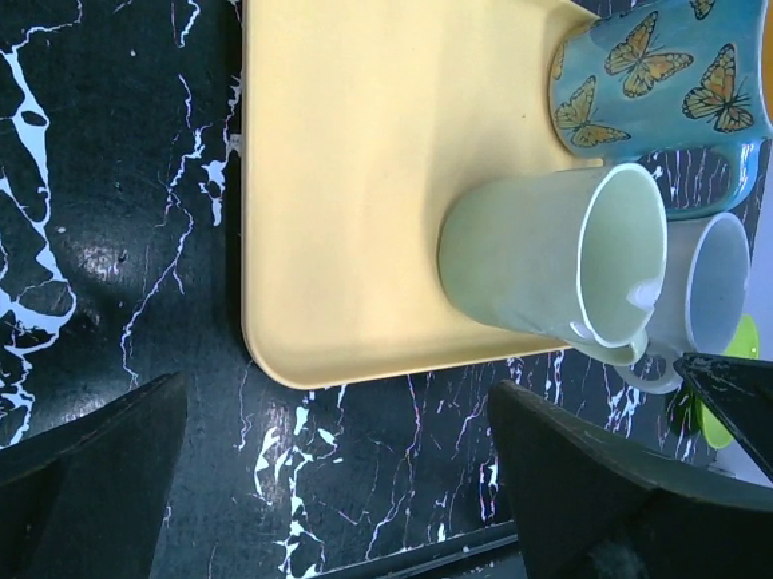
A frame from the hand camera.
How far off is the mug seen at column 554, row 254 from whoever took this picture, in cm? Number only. 23.0
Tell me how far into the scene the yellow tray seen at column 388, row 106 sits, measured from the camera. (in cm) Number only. 26.2
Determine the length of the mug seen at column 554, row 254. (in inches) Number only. 4.6
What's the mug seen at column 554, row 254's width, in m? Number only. 0.079
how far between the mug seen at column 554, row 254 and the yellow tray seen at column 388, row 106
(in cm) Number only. 11.1
